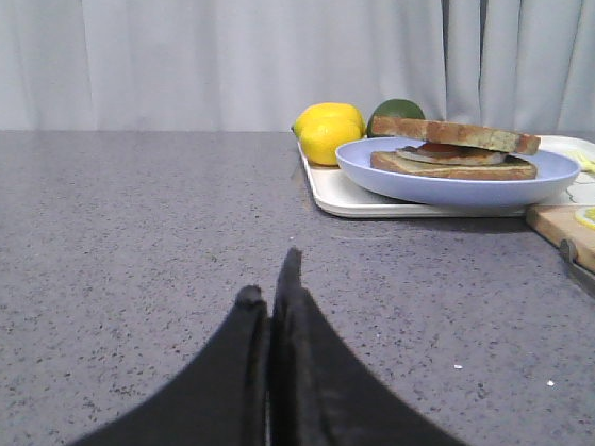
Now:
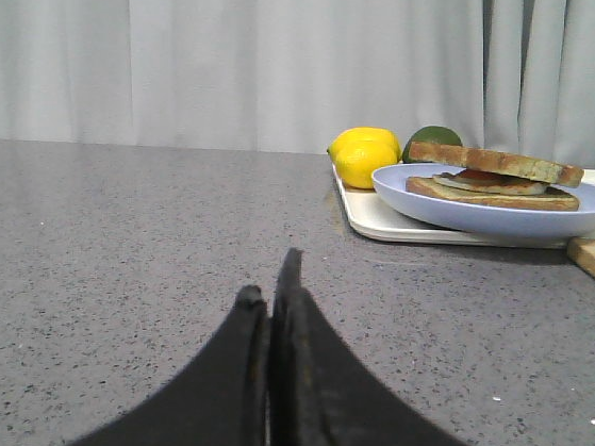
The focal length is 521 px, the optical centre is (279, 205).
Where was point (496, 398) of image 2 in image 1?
[458, 366]
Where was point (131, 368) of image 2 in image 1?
[96, 359]
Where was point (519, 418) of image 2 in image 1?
[480, 384]
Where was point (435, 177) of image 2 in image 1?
[398, 151]
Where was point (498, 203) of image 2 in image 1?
[459, 175]
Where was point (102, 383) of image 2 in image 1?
[67, 376]
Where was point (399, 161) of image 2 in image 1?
[363, 135]
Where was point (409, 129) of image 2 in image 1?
[372, 103]
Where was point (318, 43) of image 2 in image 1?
[278, 19]
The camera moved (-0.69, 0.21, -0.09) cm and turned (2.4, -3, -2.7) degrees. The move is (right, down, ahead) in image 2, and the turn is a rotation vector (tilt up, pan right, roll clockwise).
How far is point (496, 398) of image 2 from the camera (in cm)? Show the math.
Same point in image 1: (458, 366)
Lens distortion: small
Corrected for the turn = (458, 366) rotated by (-2.4, 3, 2.7) degrees = (483, 403)
Parallax in x = 483 − 496 = -13 px
Pixels from centre = 483 − 279 = 204 px
Depth = (focal length × move right − pixels from centre × move ahead) ÷ parallax = (521 × (-0.69) − 204 × (-0.09)) ÷ (-13) = (-359.49 − (-18.36)) ÷ (-13) = -341.13 ÷ (-13) = 26.2 cm
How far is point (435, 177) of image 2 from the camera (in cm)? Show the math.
Same point in image 1: (398, 151)
Lens distortion: small
Corrected for the turn = (398, 151) rotated by (-2.4, 3, 2.7) degrees = (429, 179)
Parallax in x = 429 − 435 = -6 px, too small to triangulate
Depth ≈ 53.2 cm
